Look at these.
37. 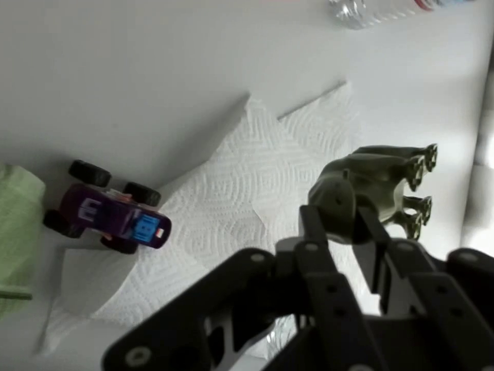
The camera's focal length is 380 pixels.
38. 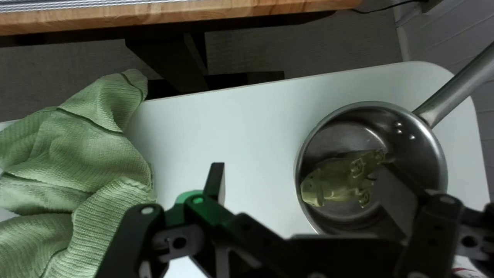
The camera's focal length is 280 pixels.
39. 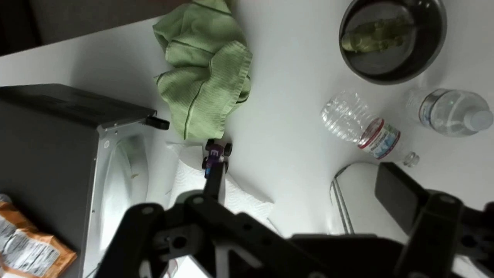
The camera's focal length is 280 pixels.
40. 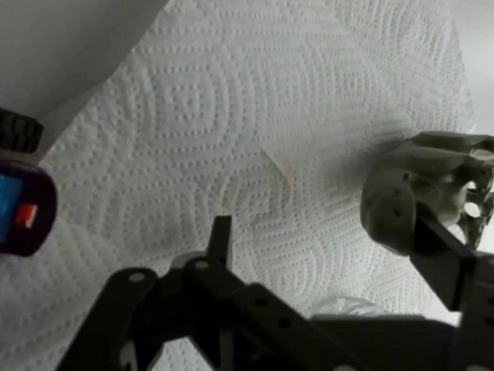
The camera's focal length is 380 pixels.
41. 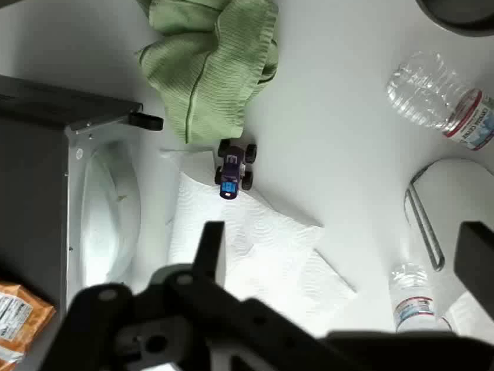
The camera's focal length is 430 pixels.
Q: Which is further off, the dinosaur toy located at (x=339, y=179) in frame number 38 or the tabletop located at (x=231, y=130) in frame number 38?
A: The tabletop, it's more distant.
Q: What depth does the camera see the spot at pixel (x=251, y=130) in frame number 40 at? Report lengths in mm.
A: The depth is 167 mm.
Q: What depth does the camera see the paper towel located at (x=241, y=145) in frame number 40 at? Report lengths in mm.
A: Roughly 166 mm from the viewpoint.
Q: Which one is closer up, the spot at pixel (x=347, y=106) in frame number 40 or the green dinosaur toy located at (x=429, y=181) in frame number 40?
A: the green dinosaur toy located at (x=429, y=181) in frame number 40
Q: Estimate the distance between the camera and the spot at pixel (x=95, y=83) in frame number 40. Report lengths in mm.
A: 143 mm or so.
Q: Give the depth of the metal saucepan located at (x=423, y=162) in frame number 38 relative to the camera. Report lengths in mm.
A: Its depth is about 301 mm.
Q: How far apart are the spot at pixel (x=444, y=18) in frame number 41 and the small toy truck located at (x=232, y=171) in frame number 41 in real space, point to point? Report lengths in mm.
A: Close to 327 mm.
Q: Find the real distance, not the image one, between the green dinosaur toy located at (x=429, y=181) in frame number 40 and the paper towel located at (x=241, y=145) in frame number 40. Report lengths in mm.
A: Around 86 mm.
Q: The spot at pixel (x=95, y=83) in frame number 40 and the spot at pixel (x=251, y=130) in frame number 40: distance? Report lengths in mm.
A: Approximately 65 mm.
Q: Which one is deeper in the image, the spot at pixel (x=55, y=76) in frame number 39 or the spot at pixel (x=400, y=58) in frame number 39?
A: The spot at pixel (x=55, y=76) in frame number 39 lies farther out.
